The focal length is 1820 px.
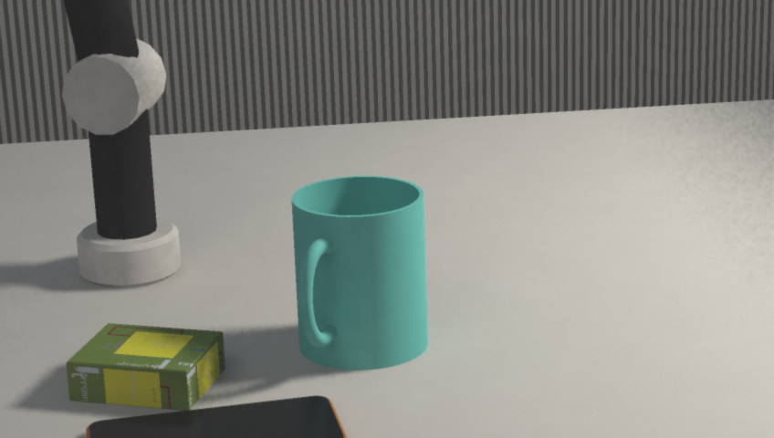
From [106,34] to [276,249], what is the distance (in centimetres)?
23.5

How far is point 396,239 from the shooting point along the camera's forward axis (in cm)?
121.3

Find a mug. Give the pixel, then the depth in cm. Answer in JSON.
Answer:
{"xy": [360, 272], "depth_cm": 121.2}

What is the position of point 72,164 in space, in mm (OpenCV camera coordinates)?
(-297, -51, 1716)

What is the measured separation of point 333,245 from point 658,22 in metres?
2.473

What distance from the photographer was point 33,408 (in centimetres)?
119.4

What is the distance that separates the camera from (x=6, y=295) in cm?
139.3

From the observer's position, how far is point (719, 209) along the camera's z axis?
1529 mm

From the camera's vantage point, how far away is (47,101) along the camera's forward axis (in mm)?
3291

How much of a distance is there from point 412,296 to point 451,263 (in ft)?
0.644

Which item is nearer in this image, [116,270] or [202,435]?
[202,435]

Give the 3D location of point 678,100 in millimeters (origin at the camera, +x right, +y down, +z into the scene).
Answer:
(586, -237, 3646)

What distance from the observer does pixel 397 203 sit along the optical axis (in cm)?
127.8

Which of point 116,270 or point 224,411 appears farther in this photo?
point 116,270

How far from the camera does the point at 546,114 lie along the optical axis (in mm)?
1826

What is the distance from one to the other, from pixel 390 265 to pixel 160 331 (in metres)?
0.165

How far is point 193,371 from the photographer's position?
46.64 inches

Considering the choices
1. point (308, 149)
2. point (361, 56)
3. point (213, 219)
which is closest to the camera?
point (213, 219)
